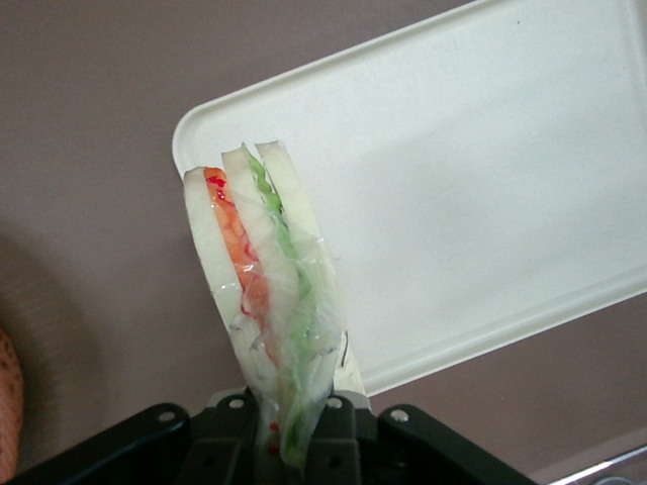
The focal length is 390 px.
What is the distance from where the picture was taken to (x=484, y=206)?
320 mm

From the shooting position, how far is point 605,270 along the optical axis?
335 mm

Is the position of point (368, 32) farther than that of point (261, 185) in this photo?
Yes

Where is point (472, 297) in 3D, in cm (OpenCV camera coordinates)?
(12.4, 4.2, 33.2)

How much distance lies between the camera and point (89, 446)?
9.7 centimetres

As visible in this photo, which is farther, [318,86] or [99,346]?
[99,346]

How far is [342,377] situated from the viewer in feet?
0.520

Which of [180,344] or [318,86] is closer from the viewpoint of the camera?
[318,86]

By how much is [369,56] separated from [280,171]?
17.4 centimetres

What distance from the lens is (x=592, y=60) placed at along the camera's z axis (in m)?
0.307

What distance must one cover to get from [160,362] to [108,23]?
0.265m

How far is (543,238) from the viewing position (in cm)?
32.7

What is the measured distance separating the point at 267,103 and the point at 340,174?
77 millimetres

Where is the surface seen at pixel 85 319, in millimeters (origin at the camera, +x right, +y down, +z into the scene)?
(-197, 59, 319)

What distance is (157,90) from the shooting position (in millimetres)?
295

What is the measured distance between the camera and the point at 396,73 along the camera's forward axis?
300 mm

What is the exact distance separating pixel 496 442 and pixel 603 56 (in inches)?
13.32

